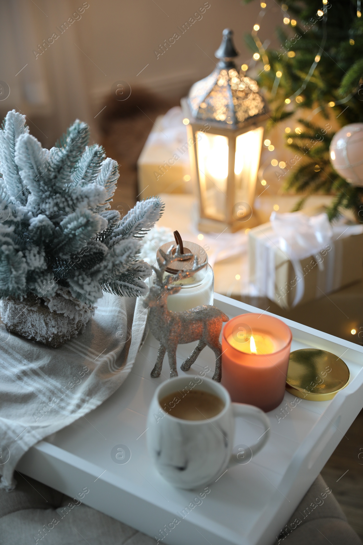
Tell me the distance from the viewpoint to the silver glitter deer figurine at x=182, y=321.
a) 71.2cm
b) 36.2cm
a
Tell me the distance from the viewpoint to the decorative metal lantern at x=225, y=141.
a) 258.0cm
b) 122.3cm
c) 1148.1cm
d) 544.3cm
b
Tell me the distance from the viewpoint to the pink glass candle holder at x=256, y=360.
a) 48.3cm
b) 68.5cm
b
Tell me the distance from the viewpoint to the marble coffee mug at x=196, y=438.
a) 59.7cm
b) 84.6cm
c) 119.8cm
a
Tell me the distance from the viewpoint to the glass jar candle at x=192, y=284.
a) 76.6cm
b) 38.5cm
a
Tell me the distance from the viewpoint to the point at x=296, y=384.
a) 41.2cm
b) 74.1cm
b
